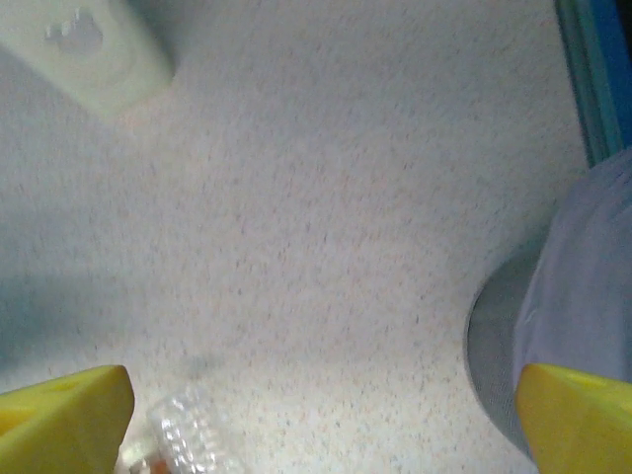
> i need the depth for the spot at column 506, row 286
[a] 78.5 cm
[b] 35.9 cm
b
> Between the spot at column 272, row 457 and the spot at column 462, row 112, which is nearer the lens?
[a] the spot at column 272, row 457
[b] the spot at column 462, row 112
a
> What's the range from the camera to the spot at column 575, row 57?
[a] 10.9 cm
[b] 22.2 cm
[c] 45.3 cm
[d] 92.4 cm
c
